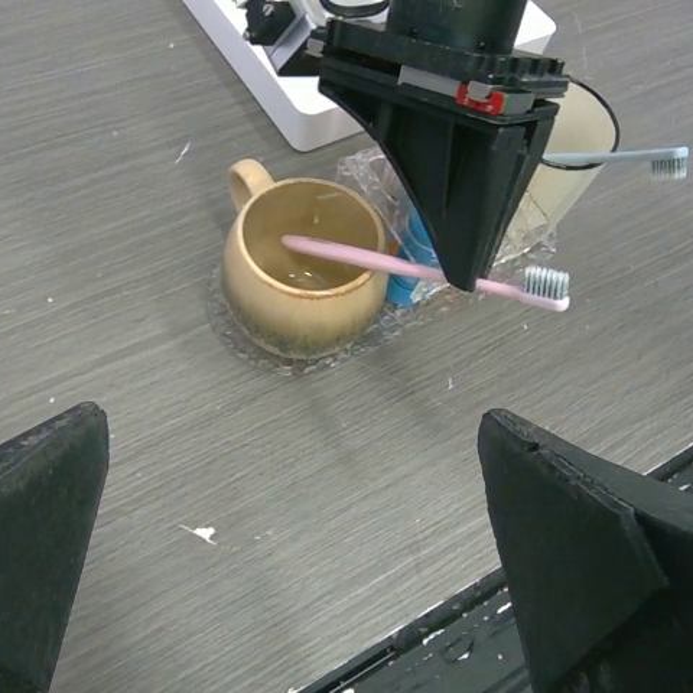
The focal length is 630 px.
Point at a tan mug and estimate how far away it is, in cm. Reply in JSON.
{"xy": [306, 302], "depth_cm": 34.0}
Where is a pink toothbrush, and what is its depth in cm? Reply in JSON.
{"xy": [545, 295], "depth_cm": 27.4}
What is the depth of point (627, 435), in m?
0.428
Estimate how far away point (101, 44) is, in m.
0.533
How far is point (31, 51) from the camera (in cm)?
52.0
